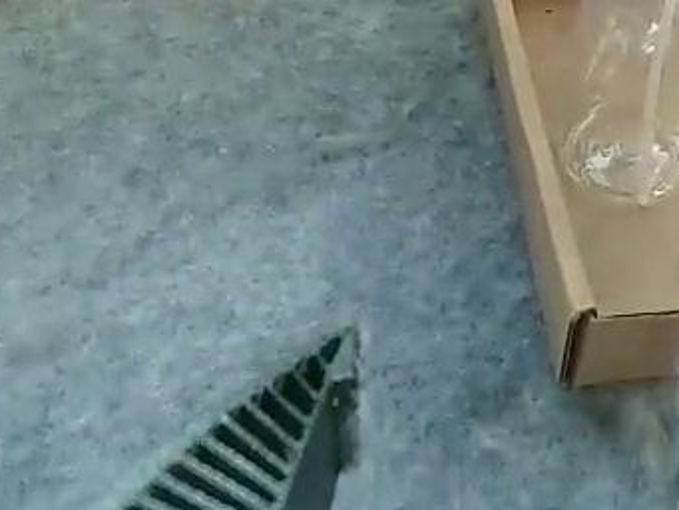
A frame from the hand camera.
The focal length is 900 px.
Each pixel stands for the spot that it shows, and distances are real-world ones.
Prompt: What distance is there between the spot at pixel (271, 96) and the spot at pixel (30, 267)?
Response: approx. 92 mm

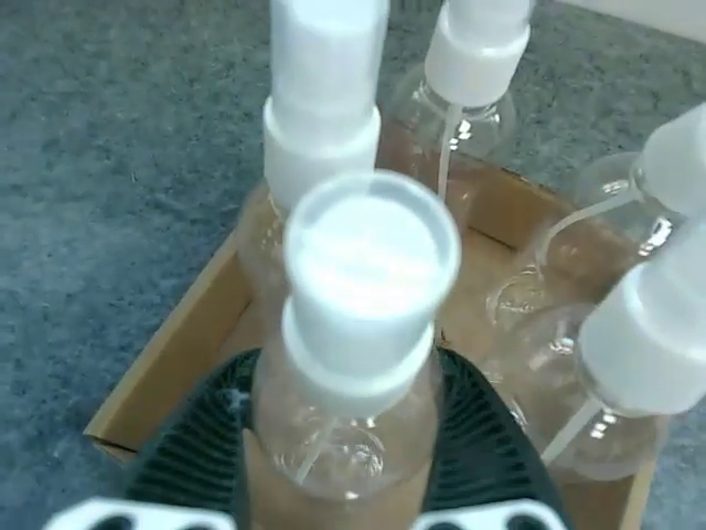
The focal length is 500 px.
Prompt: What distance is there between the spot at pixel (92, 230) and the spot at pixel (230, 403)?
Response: approx. 155 mm

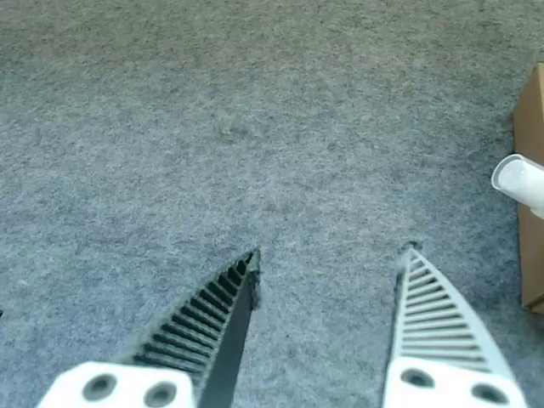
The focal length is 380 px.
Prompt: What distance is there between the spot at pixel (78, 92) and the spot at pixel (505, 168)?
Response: approx. 309 mm

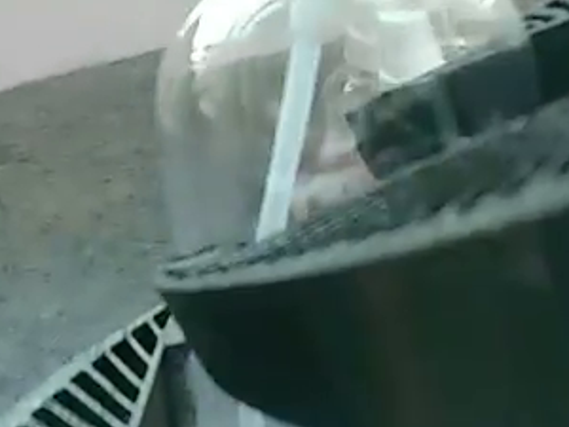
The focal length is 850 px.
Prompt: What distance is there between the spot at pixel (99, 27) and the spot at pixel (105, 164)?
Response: approx. 106 mm

